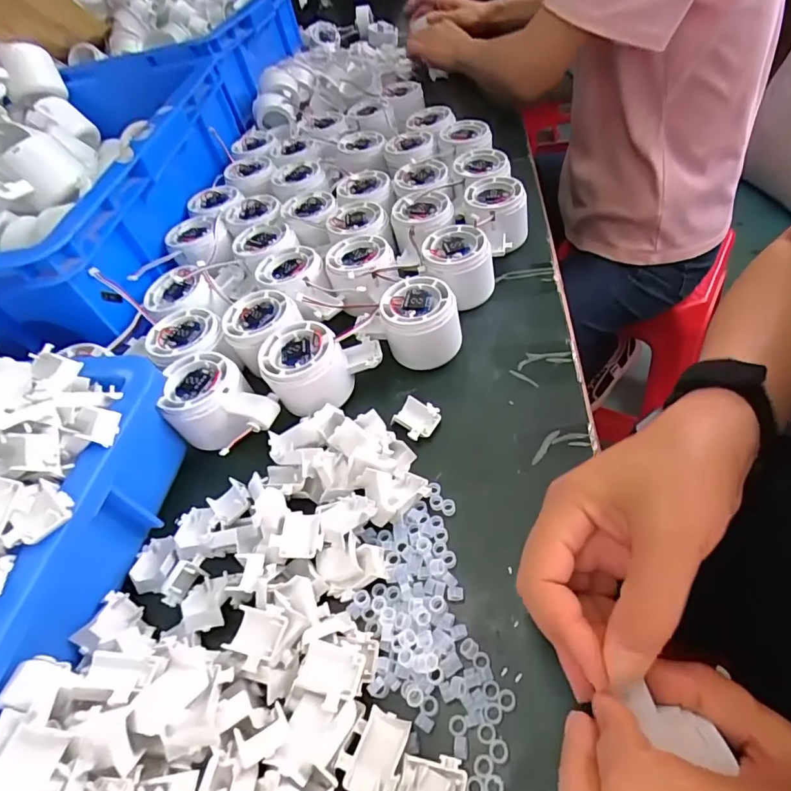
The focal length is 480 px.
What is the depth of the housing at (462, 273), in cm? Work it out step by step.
Endpoints: (460, 224), (460, 311)
Physical size ~ 7.5 cm
Size in the image = 311 - 224 = 87 px
Distance = focal length * physical size / size in the image = 480 * 7.5 / 87 = 41.4 cm
